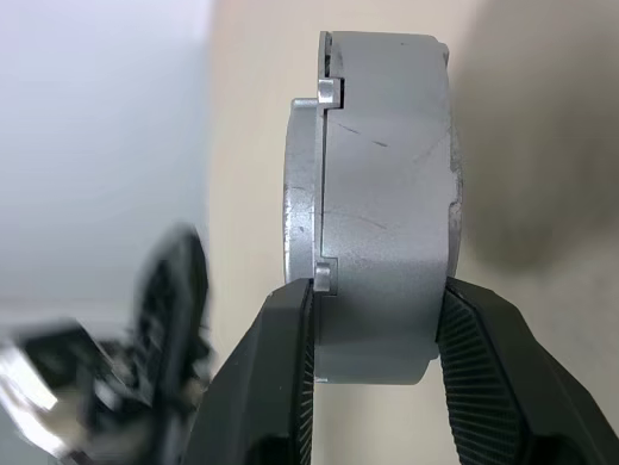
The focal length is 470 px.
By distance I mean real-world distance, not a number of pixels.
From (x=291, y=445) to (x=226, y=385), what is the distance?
14 mm

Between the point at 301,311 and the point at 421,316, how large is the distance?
2.6cm

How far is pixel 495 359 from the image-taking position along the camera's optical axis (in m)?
0.068

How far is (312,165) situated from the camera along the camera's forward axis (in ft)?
0.317

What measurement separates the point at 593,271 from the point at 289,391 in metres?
0.103

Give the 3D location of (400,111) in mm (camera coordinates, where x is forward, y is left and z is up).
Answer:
(94, -18, 24)

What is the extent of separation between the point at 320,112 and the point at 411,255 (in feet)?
0.110

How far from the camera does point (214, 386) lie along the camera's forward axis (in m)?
0.067

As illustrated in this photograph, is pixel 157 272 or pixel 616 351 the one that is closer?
pixel 616 351

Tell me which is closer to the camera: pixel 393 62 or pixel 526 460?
pixel 526 460

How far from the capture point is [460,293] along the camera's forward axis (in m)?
0.083

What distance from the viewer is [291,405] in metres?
0.061

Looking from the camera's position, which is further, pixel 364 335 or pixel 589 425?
pixel 364 335

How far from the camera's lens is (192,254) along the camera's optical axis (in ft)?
0.639

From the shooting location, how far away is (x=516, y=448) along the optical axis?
6.0cm

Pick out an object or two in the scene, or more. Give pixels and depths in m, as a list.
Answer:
- lid [302,183]: 0.096 m
- silver-grey round motor housing [383,193]: 0.089 m

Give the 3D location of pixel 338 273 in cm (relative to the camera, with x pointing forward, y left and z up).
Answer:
(8.8, -0.5, -0.8)

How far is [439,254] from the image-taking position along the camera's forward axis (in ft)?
0.285
